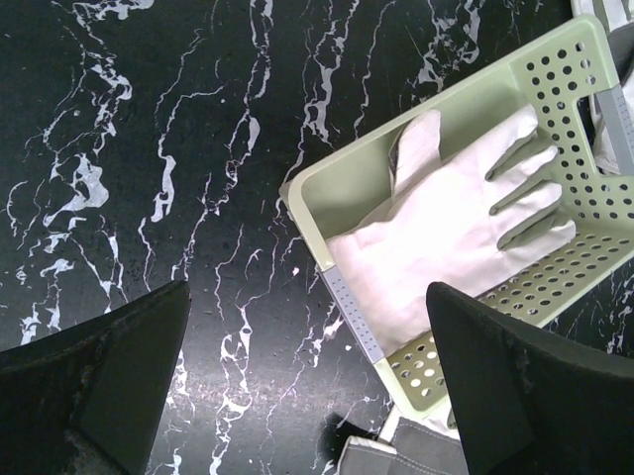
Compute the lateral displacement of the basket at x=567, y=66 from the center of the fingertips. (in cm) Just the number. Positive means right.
22.4
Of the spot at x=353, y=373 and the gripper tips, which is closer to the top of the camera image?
the gripper tips
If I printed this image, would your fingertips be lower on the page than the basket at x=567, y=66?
yes
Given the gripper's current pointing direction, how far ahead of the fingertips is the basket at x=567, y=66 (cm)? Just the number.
25.3
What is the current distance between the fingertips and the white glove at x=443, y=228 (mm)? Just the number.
234
